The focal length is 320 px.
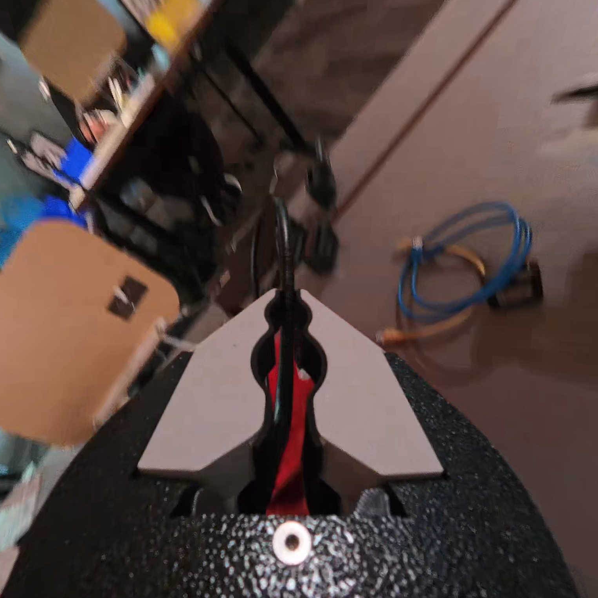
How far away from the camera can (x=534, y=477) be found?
0.292 m

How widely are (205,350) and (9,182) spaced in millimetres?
4109

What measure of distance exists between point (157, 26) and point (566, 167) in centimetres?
199.7

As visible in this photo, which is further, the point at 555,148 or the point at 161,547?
the point at 555,148

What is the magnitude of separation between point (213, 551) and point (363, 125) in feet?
2.644

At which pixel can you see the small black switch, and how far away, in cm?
(516,282), 34.5 cm

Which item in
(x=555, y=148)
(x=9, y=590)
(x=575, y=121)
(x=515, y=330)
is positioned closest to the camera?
(x=9, y=590)

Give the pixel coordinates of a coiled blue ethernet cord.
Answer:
(462, 262)

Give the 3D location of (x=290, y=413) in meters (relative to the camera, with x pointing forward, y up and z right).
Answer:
(0.129, -0.049, -0.004)

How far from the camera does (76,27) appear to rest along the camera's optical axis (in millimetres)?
1221

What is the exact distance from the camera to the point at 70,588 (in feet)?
0.132

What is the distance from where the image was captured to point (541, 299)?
363mm

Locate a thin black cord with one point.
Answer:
(283, 258)

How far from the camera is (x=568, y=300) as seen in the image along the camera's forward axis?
34.8 cm

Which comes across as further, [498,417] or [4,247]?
[4,247]

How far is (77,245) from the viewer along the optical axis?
1.557 ft

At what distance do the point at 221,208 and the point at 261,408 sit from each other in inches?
97.77

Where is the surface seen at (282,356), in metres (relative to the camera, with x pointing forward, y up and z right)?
(0.134, -0.026, -0.007)

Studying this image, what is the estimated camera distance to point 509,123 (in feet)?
1.646

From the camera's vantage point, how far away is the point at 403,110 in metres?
0.665
